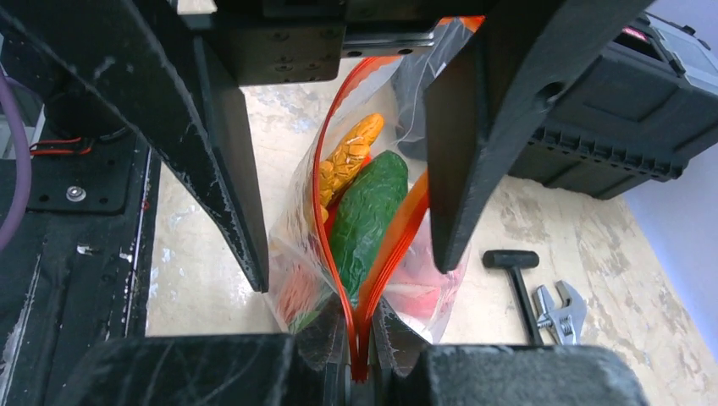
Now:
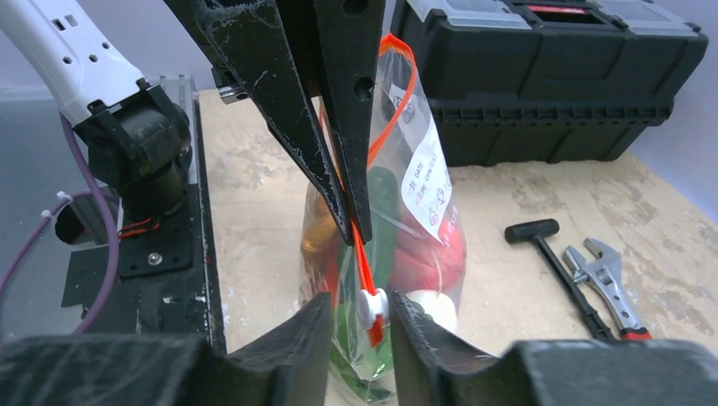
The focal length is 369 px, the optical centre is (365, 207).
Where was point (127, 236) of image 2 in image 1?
[44, 154]
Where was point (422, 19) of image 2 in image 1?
out of view
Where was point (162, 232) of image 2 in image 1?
[94, 160]
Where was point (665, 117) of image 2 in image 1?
[674, 177]
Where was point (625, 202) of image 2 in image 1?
[603, 248]
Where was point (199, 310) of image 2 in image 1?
[121, 271]
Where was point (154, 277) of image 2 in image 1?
[70, 217]
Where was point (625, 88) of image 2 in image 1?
[652, 137]
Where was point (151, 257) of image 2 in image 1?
[70, 191]
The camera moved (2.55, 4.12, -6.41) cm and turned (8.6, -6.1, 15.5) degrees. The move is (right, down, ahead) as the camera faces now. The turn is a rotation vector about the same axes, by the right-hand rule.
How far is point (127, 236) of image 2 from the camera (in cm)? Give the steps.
Same point in image 1: (44, 154)
Lens distortion: small
Without the rotation = (44, 154) rotated by (-8.6, 6.1, -15.5) degrees = (110, 287)
Disparity in y = 287 - 236 = 51 px
Pixels from centre = 287 - 207 = 80 px
Depth = (focal length * move down - pixels from centre * move ahead) / disparity = (369 * 4.12 - 80 * (-6.41)) / 51 = (1520.28 - (-512.8)) / 51 = 2033.08 / 51 = 39.9 cm
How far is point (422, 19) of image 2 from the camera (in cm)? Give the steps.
Same point in image 1: out of view, so can't triangulate
Depth: about 43.3 cm
